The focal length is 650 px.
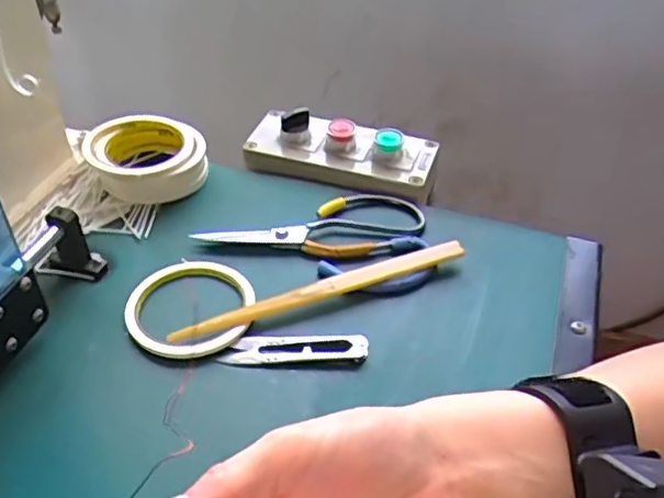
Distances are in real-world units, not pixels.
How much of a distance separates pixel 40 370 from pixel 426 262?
29.2 cm

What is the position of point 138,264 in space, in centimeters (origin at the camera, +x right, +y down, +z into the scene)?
(-15.2, 1.3, 51.2)

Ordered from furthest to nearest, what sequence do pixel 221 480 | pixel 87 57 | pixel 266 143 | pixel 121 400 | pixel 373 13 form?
pixel 87 57 → pixel 373 13 → pixel 266 143 → pixel 121 400 → pixel 221 480

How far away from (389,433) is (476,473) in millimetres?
37

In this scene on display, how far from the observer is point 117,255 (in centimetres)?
52.0

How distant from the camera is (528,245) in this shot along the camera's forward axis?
1.756 ft

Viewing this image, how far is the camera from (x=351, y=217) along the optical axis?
22.11 inches

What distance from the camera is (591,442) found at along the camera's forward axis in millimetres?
263

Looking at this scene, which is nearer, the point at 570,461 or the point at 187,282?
the point at 570,461

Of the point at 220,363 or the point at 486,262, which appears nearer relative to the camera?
the point at 220,363

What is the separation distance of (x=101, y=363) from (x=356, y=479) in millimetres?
277

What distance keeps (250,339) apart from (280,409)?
0.181 ft

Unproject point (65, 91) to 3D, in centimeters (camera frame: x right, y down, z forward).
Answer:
(-55.1, -32.5, 134.1)

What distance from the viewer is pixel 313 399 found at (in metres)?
0.44

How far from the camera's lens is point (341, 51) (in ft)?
3.73

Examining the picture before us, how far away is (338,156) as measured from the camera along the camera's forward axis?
60.3 centimetres

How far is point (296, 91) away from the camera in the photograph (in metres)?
1.36

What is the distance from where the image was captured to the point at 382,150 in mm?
591

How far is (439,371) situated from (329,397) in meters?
0.08

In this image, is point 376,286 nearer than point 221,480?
No

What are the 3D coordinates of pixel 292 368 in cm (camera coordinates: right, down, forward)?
(-2.7, 8.1, 44.2)

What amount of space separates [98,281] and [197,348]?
0.360ft

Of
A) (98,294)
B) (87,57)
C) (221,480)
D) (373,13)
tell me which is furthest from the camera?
(87,57)
